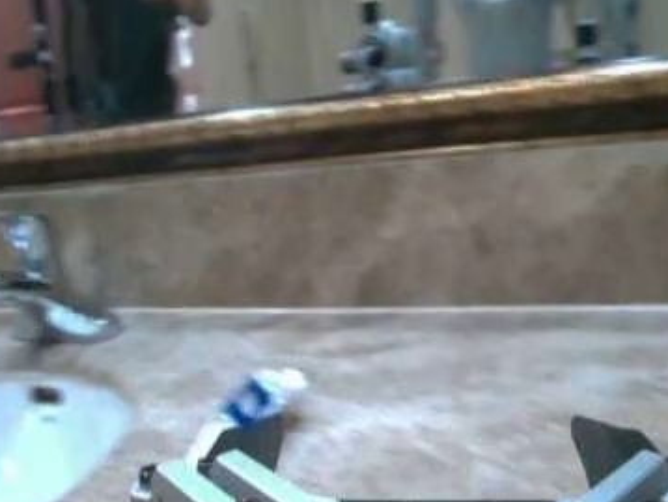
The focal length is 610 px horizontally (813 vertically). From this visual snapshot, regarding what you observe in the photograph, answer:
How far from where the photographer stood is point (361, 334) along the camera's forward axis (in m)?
0.624

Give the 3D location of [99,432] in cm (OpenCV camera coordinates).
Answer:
(-21.6, 12.7, 59.4)

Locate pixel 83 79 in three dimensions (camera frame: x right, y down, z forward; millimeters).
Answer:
(-655, -339, 1673)

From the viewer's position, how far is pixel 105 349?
711mm

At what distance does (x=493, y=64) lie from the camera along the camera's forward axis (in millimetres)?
1326

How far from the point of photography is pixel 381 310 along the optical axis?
0.665m

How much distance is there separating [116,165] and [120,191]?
0.080ft

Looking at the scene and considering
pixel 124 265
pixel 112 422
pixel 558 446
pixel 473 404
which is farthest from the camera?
pixel 124 265

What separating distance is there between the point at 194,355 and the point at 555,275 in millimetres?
374

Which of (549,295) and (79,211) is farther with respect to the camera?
(79,211)

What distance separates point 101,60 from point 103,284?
1.008m

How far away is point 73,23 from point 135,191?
1056 millimetres

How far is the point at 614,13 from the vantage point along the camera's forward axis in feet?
4.302

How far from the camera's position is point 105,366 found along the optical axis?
0.673m

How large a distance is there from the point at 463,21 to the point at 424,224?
0.793 metres

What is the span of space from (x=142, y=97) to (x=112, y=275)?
3.275ft

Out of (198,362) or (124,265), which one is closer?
(198,362)

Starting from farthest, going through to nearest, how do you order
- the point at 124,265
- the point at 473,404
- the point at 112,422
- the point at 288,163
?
1. the point at 124,265
2. the point at 288,163
3. the point at 112,422
4. the point at 473,404

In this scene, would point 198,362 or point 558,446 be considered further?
point 198,362

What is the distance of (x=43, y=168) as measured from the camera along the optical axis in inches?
32.27

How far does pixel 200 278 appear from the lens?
75.3 cm

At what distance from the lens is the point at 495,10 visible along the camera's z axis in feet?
4.236

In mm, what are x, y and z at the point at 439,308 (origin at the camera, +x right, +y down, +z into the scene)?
(113, 47, 642)
